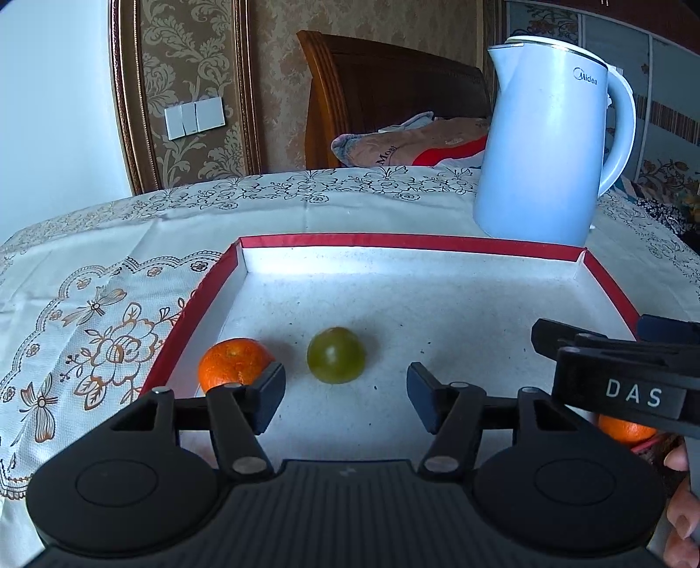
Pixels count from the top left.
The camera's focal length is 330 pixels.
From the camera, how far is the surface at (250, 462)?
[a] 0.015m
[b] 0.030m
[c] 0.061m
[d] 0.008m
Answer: c
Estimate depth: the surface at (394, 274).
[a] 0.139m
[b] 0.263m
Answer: b
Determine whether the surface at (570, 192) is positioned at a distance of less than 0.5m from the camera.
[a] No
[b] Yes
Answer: b
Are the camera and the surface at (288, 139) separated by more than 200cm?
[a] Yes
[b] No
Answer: b
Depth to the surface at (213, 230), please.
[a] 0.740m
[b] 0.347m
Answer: b
